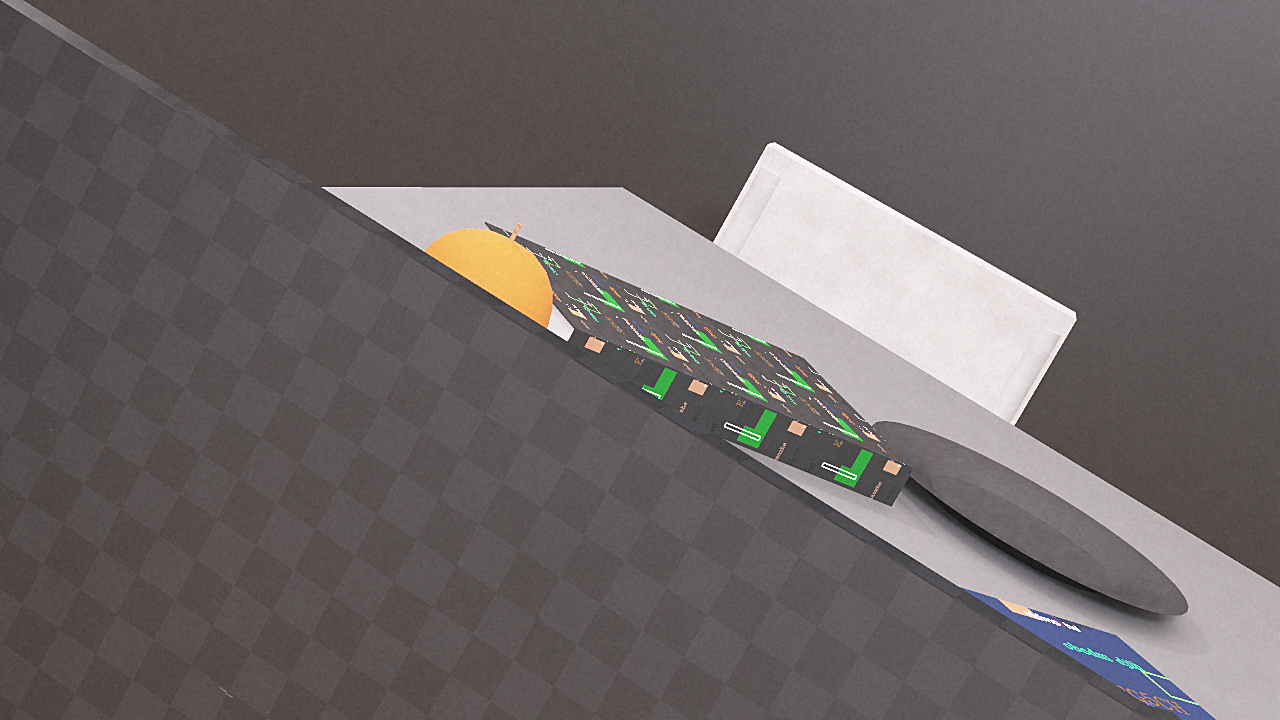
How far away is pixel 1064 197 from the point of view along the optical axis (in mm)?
4583

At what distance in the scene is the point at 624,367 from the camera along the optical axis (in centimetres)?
166.3

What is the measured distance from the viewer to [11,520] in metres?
1.099

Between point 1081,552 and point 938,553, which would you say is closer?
point 938,553

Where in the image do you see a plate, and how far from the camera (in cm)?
(1031, 521), 191.2 cm

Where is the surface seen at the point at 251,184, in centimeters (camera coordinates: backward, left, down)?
(-106.2, 13.7, -6.2)

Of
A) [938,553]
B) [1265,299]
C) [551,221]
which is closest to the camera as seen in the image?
[938,553]

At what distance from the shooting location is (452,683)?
1.049m

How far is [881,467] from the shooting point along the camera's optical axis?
68.93 inches

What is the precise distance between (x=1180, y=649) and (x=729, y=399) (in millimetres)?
334

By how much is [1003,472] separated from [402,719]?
96.7cm

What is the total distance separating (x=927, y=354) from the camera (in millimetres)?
3578

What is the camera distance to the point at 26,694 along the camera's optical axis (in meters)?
1.101

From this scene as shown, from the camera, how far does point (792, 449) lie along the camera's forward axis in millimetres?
1724

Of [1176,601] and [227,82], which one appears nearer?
[1176,601]

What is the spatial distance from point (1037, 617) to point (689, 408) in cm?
37.0

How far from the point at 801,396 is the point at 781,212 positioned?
180.7 cm

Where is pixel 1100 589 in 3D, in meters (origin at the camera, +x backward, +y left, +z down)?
(-1.786, -0.274, 0.136)
